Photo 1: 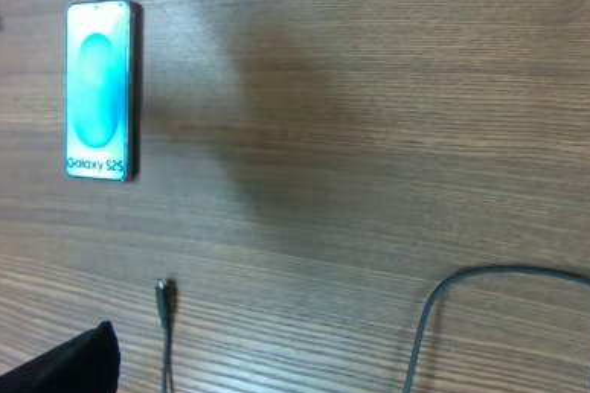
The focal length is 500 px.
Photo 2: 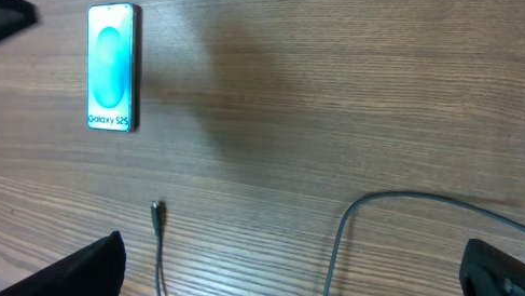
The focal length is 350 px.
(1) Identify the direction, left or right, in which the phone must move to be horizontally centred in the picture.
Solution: right
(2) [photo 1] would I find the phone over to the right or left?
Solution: left
